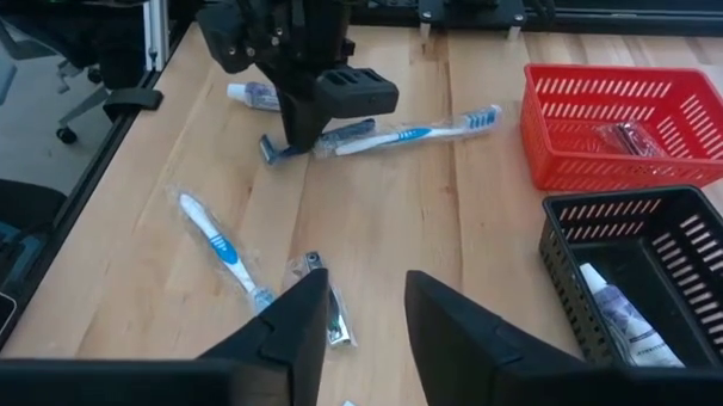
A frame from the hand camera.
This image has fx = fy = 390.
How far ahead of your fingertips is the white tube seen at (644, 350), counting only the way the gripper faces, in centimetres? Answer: Approximately 10.3 centimetres.
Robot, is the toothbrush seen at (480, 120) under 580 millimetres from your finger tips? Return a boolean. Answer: true
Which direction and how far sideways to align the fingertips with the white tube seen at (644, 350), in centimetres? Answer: Roughly 18.3 centimetres to the right.
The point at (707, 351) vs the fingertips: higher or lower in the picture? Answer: In the picture, the point at (707, 351) appears lower than the fingertips.
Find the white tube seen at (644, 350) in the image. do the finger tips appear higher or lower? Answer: The finger tips are higher in the image.
